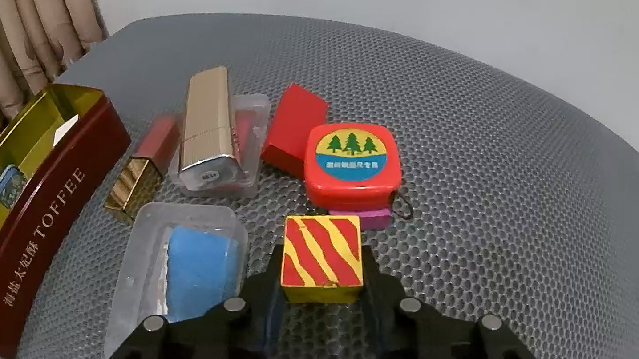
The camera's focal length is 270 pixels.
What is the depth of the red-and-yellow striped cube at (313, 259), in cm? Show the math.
True span ~ 3.0 cm
Endpoints: (281, 259), (361, 259)
Span in pixels = 361 - 281 = 80 px
Depth = focal length * true span / span in pixels = 270 * 3.0 / 80 = 10.1 cm
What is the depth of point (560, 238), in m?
0.152
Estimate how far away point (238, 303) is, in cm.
7.4
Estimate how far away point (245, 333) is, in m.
0.065
